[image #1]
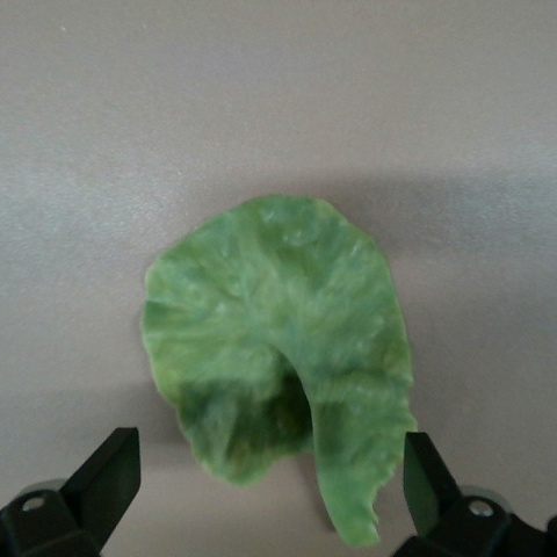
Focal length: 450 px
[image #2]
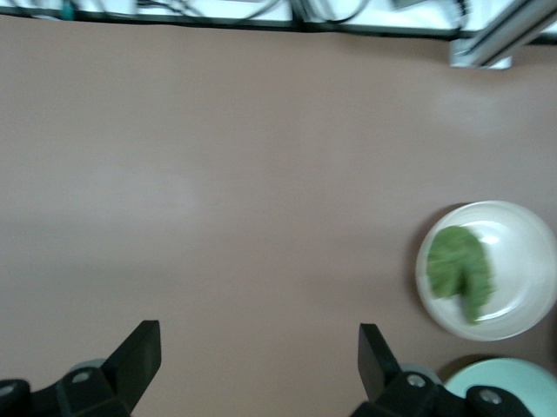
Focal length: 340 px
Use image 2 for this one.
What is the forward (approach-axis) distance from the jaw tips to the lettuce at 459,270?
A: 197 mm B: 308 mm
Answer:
B
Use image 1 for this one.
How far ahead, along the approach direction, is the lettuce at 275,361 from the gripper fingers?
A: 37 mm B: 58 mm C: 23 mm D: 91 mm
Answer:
C
